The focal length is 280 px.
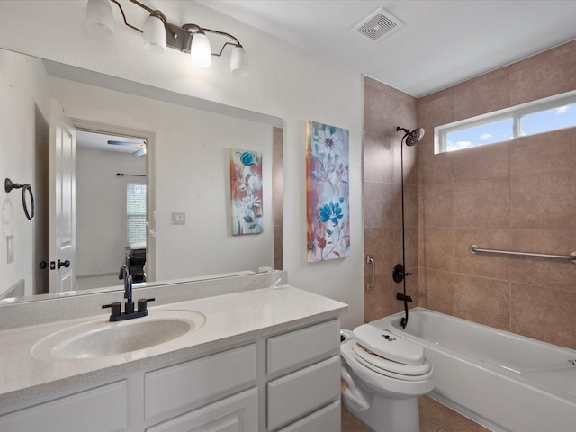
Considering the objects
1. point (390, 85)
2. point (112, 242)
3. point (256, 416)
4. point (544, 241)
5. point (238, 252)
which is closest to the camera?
point (256, 416)

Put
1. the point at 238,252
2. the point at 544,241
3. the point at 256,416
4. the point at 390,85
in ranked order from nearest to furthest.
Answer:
the point at 256,416 → the point at 238,252 → the point at 544,241 → the point at 390,85

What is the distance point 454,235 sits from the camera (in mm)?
2508

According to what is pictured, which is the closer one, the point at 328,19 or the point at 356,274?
the point at 328,19

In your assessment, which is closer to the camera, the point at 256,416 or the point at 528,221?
the point at 256,416

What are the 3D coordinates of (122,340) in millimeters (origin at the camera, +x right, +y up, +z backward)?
(-653, -493, -1115)

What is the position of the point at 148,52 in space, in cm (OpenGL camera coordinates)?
(-68, 79, -136)

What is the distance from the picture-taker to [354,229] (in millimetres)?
2232

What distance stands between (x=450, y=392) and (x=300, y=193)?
164 centimetres

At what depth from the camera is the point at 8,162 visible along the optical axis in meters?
1.06

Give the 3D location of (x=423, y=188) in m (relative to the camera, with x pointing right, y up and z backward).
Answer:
(1.32, 0.27, -2.75)

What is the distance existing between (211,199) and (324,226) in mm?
831

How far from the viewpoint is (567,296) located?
192 cm

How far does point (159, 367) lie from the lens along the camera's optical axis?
0.88 meters

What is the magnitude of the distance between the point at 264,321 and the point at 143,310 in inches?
20.7

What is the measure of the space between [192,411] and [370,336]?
3.73 ft

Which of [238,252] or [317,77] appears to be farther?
[317,77]

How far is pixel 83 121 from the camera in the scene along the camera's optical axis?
1238 mm

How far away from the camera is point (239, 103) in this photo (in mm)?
1646

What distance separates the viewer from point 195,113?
1.52 metres

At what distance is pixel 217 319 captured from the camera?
3.85 feet

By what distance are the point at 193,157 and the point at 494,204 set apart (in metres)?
2.30

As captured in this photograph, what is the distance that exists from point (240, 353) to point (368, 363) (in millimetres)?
892
